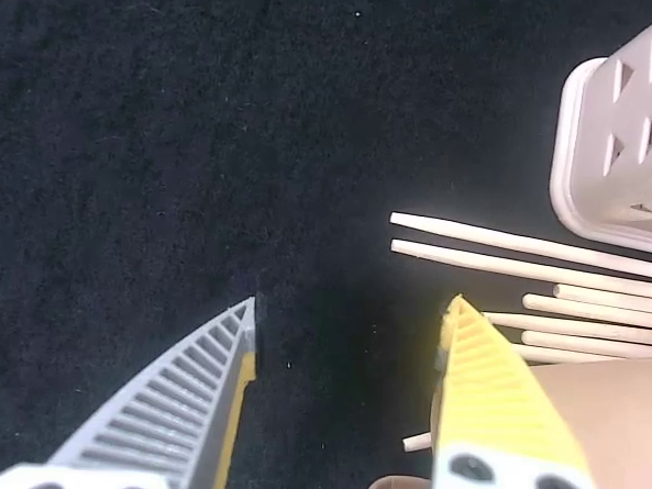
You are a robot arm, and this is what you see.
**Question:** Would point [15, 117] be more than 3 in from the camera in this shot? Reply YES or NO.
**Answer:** YES.

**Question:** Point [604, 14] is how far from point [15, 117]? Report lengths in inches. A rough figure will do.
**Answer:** I'd say 9 in.

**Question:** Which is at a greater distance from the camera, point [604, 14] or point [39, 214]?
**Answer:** Point [604, 14].

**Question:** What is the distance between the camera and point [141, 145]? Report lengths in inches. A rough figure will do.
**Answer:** It's roughly 7 in from the lens.

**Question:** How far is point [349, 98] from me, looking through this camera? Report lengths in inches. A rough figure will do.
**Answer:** Depth: 8 in.

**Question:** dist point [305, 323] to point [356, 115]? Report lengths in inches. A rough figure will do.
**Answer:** It's about 3 in.

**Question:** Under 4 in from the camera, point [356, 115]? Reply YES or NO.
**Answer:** NO.

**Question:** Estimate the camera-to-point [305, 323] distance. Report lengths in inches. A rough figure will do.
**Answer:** 7 in, roughly.

